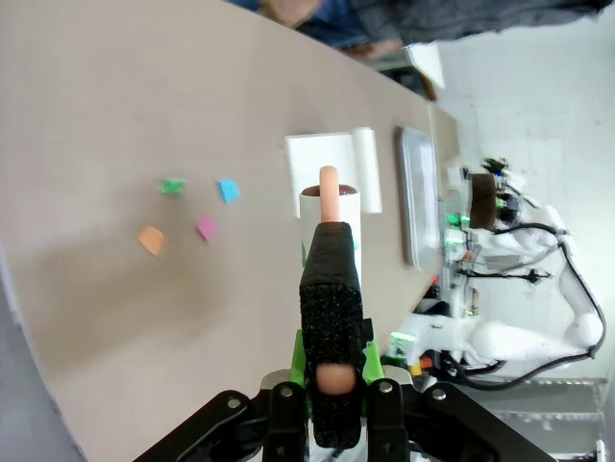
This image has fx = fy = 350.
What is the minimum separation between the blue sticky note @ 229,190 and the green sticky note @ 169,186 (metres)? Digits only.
0.04
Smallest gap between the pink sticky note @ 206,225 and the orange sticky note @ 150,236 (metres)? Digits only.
0.04
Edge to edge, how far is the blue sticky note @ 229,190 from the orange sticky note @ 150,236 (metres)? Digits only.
0.08
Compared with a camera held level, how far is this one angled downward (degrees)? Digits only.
33
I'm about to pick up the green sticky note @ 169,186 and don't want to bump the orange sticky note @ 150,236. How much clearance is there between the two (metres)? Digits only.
0.03
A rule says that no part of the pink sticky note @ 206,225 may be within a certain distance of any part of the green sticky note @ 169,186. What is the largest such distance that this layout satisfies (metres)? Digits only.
0.03
